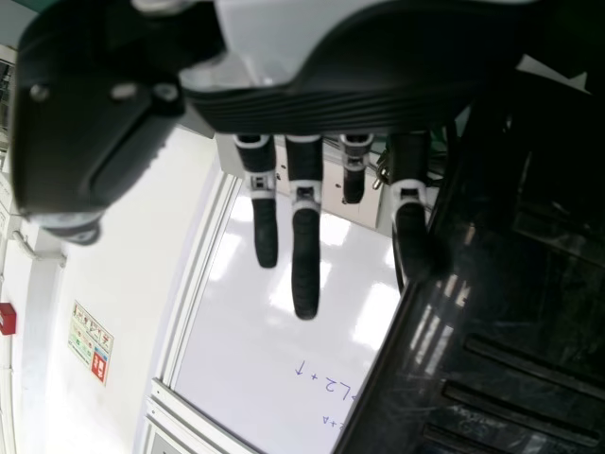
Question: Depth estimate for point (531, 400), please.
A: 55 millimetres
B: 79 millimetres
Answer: A

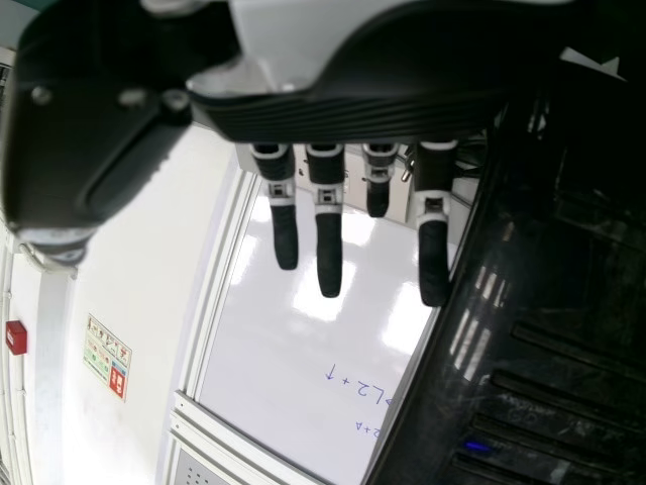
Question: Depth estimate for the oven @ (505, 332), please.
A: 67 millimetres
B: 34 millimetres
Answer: A

